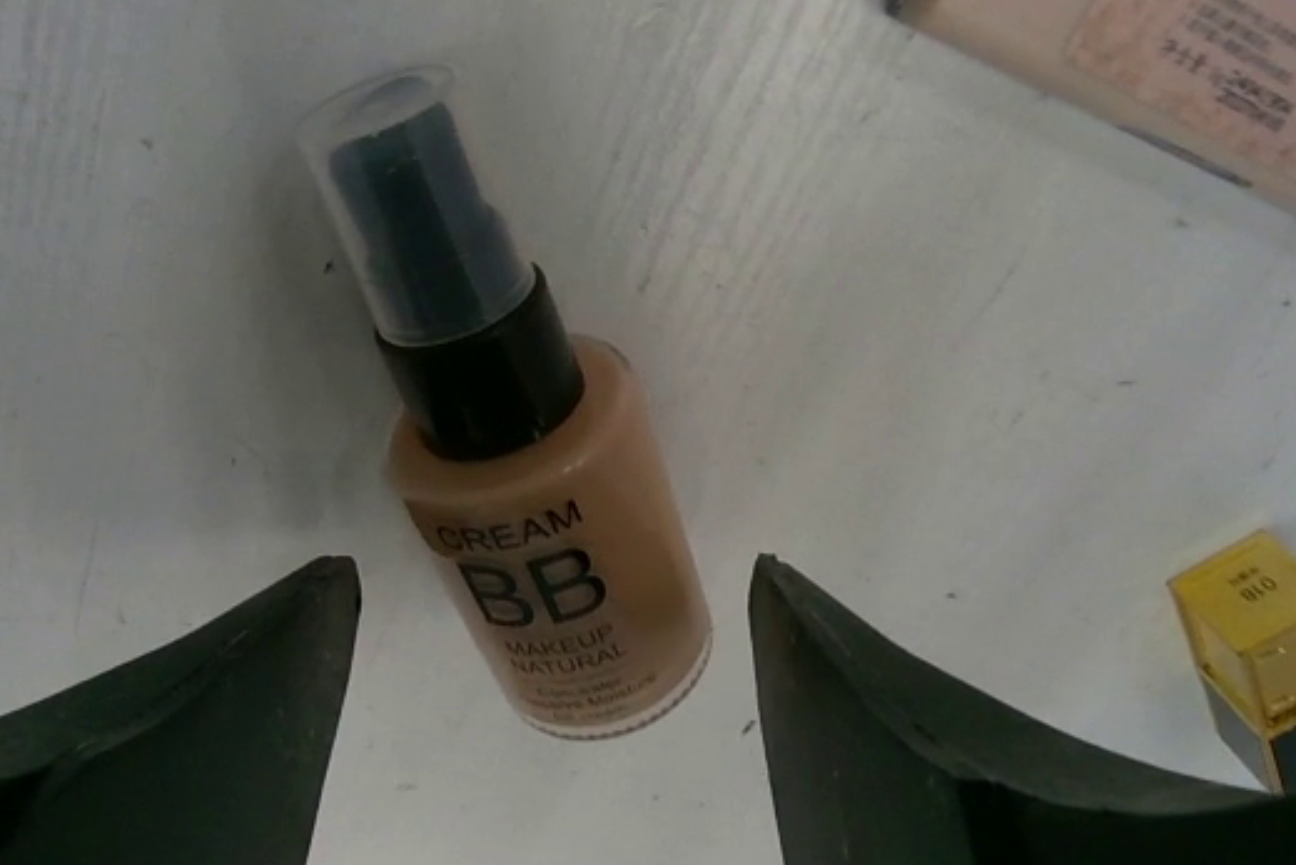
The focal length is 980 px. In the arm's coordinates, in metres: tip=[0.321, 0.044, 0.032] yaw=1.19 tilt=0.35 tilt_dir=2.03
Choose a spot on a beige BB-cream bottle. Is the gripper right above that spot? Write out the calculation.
Beige BB-cream bottle: pixel (537, 507)
Where the gripper would land: (550, 574)
Error right in the picture ≈ -0.005 m
Error up in the picture ≈ 0.026 m
Picture right, in the arm's axes = (cos(yaw), sin(yaw)) = (cos(1.19), sin(1.19)) = (0.372, 0.928)
Picture up, in the arm's axes = (-sin(yaw), cos(yaw)) = (-0.928, 0.372)
Move = error right · picture right + error up · picture up = -0.005 · (0.372, 0.928) + 0.026 · (-0.928, 0.372) = (-0.026, 0.005) m
Target = tip + move = (0.321, 0.044) + (-0.026, 0.005) = (0.295, 0.049) m
Distance to move = √((-0.026)² + 0.005²) = 0.026 m
Lined up (within 0.02 m)? 0.026 ≥ 0.02, so no
